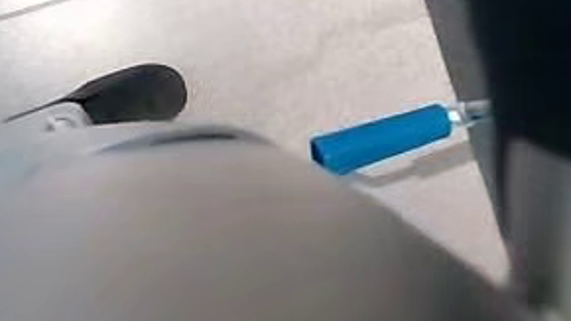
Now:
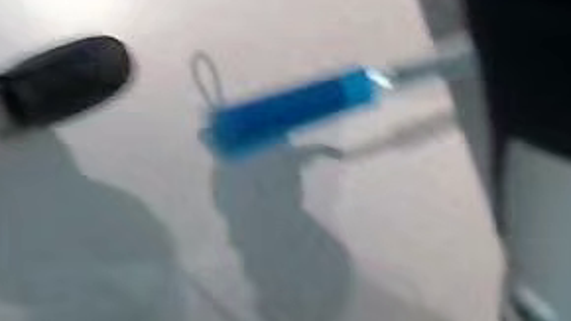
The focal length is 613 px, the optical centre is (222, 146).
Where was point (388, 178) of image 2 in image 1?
[410, 202]
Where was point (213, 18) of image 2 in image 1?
[257, 54]
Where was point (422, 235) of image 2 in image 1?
hidden
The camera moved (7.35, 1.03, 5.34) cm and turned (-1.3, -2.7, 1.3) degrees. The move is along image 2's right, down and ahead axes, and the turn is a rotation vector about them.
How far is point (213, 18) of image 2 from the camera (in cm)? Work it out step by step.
In image 1: (257, 54)
Lens distortion: small
Without the rotation = (257, 54) rotated by (1.3, 2.7, -1.3) degrees = (284, 38)
Disparity in x = 284 - 213 = 71 px
Pixels from centre = 284 - 222 = 62 px
Depth = (focal length · move right - pixels from centre · move ahead) / disparity = (613 · 7.35 - 62 · 5.34) / 71 = (4505.55 - 331.08) / 71 = 4174.47 / 71 = 58.8 cm
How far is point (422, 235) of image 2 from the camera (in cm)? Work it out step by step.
In image 1: hidden, so can't triangulate
Depth by eye ≈ 62.6 cm
